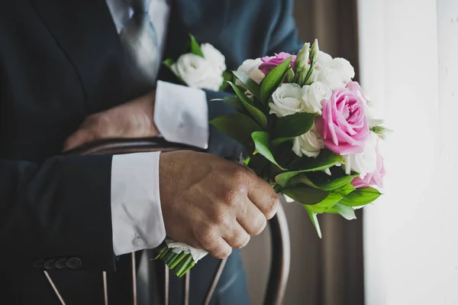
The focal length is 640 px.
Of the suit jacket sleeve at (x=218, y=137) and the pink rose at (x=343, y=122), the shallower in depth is the pink rose.
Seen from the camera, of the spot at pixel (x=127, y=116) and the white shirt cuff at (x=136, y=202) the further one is the spot at pixel (x=127, y=116).
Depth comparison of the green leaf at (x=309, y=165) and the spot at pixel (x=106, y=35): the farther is the spot at pixel (x=106, y=35).
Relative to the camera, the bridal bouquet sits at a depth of 59.4 centimeters.
